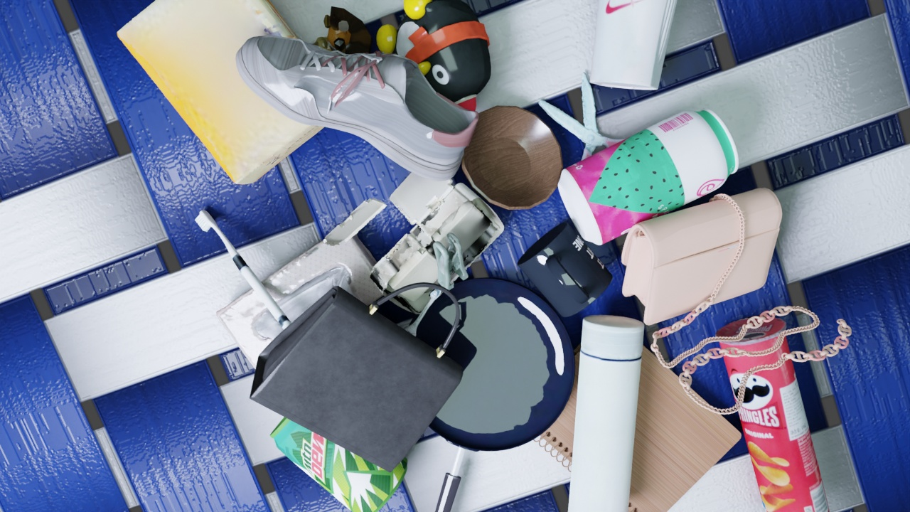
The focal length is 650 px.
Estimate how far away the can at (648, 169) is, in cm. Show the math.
Opposite edges: (568, 212), (731, 135)
Actual size across the view ≈ 18.7 cm
Size in the image = √((731 − 568)² + (212 − 135)²) = 180 px
Depth = focal length × actual size ÷ size in the image = 650 × 18.7 ÷ 180 = 67.5 cm
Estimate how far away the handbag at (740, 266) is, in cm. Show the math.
Opposite edges: (634, 225), (738, 412)
Actual size across the view ≈ 21.0 cm
Size in the image = √((738 − 634)² + (412 − 225)²) = 214 px
Depth = focal length × actual size ÷ size in the image = 650 × 21.0 ÷ 214 = 63.8 cm
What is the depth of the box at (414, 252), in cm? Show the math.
Opposite edges: (468, 186), (376, 287)
Actual size across the view ≈ 14.2 cm
Size in the image = √((468 − 376)² + (287 − 186)²) = 137 px
Depth = focal length × actual size ÷ size in the image = 650 × 14.2 ÷ 137 = 67.4 cm
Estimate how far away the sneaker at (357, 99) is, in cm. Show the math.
Opposite edges: (245, 41), (470, 140)
Actual size across the view ≈ 23.1 cm
Size in the image = √((470 − 245)² + (140 − 41)²) = 246 px
Depth = focal length × actual size ÷ size in the image = 650 × 23.1 ÷ 246 = 61.0 cm
